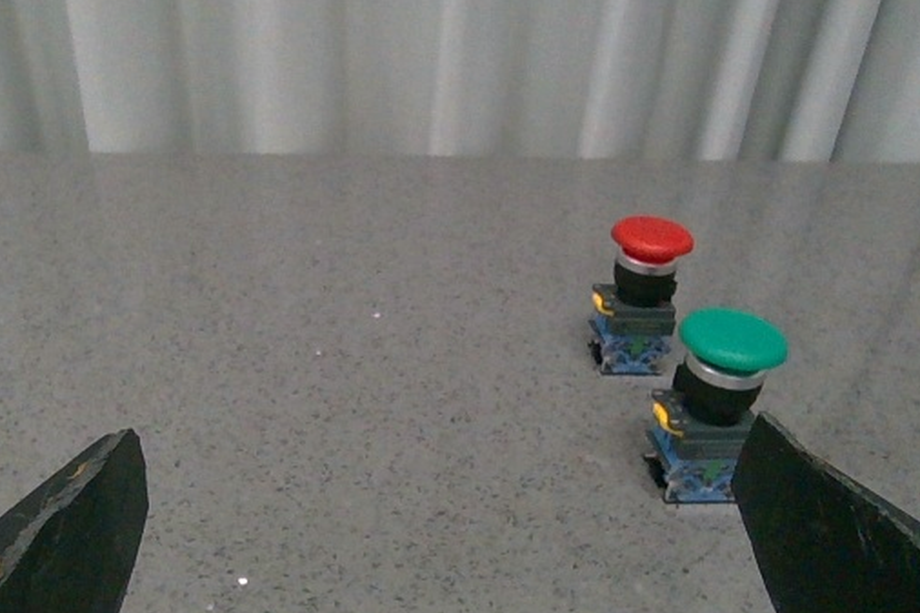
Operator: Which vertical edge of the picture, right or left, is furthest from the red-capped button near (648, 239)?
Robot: left
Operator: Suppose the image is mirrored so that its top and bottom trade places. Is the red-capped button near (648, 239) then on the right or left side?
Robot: right
